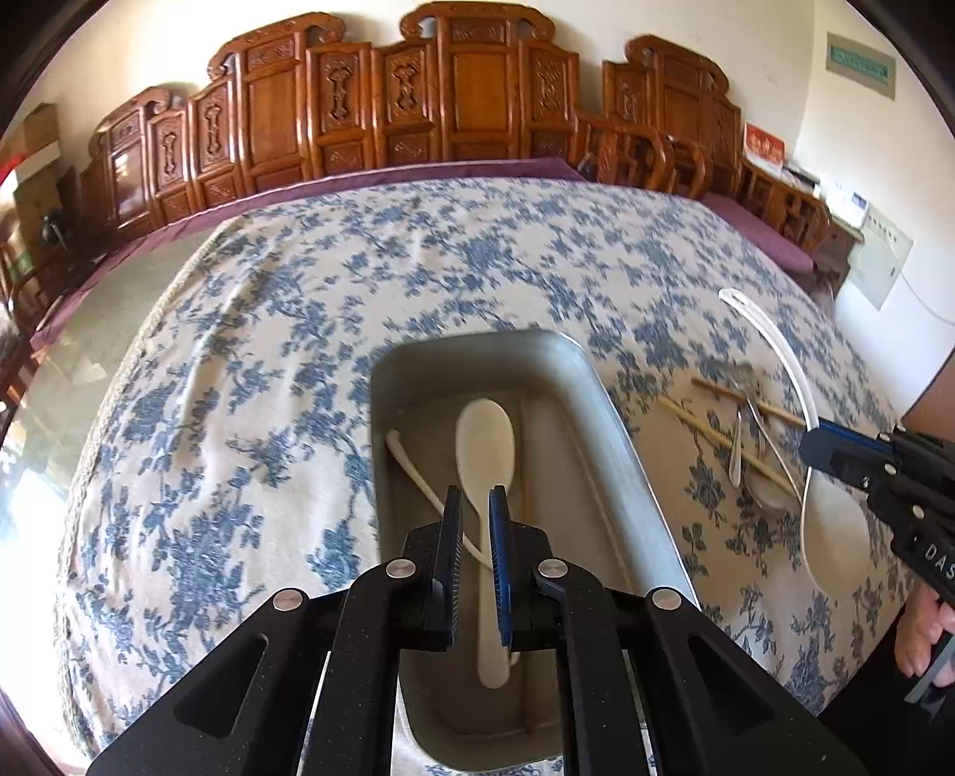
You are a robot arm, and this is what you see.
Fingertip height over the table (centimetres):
6.6
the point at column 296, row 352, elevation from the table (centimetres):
0.0
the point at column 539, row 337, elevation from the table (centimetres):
5.0
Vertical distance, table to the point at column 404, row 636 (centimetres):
10.9
